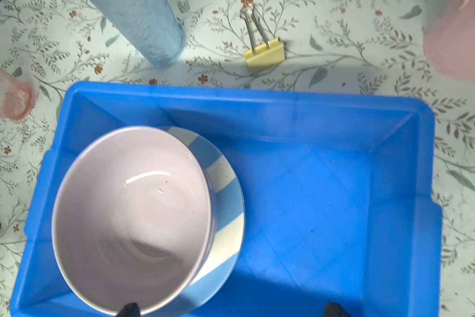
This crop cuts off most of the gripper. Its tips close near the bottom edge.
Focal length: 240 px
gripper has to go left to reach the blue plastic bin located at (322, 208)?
No
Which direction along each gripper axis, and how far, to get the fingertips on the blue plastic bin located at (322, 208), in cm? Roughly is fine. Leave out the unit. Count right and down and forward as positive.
[11, 7, 18]
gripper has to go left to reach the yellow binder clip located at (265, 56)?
No
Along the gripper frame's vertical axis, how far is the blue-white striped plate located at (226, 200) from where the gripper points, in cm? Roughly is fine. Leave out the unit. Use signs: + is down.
5
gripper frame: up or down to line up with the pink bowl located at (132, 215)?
down
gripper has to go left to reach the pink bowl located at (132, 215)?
Yes
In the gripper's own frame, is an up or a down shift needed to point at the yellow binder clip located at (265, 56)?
up
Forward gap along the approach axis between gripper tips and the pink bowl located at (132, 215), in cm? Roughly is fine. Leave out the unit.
16
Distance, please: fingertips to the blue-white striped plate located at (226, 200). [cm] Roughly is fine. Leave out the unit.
17
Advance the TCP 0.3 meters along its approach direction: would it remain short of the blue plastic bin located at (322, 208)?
No
